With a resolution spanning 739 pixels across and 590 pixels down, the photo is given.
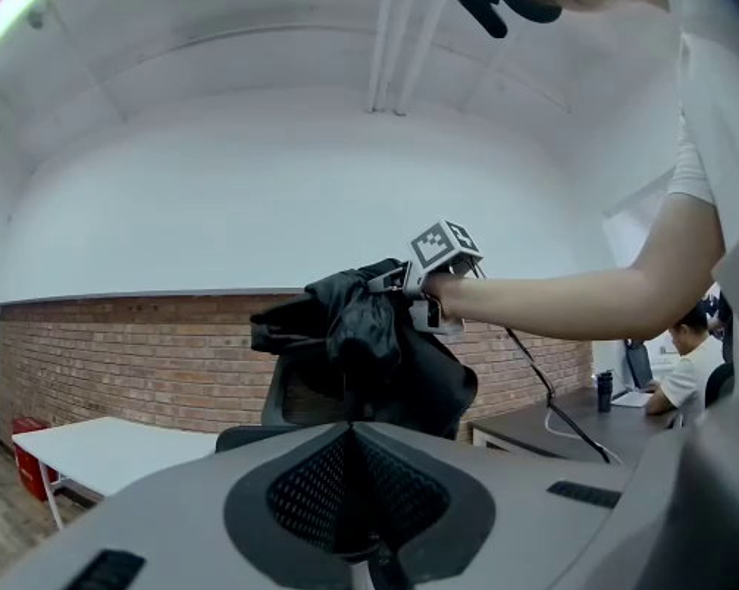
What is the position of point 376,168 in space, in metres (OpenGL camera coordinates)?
(0.053, 0.740, -1.218)

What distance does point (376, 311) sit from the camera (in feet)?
1.062

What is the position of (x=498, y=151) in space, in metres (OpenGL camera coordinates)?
(1.075, 1.187, -1.574)

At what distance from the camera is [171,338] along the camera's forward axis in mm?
835

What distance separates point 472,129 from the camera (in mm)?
1577

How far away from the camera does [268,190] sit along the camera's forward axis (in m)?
1.039

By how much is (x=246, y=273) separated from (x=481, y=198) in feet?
4.758

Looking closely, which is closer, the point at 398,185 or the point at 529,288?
the point at 529,288

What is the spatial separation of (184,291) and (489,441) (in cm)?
156.7

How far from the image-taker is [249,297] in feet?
3.203

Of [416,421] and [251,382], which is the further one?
[251,382]

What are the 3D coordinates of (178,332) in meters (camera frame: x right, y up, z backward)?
(-0.937, -0.168, -0.852)

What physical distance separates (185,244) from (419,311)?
114.5cm

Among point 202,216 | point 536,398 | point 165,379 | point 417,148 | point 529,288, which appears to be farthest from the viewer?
point 417,148

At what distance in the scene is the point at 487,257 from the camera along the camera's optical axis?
122.0 cm

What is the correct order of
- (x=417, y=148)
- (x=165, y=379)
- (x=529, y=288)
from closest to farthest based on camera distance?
(x=529, y=288)
(x=165, y=379)
(x=417, y=148)

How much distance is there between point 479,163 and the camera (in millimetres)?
1453

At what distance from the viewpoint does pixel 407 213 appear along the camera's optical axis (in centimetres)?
117.2

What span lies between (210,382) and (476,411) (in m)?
1.346

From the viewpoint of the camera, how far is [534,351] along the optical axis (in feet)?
4.012

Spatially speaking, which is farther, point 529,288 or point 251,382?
point 251,382

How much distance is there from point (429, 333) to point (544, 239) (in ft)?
5.483

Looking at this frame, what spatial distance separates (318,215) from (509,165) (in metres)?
1.613
